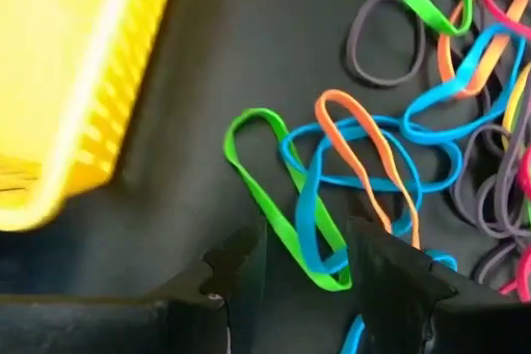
to point at the yellow basket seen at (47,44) how must the gripper move in left right and up down
Give it in cm. Return JSON. Positive means left and down.

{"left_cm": 10.0, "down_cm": -5.9}

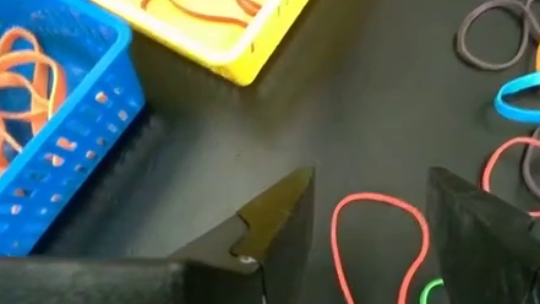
to point at the blue basket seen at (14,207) how must the gripper move in left right and up down
Give it in cm. Return JSON. Use signs: + is left and down.

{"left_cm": 11.7, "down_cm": 1.9}

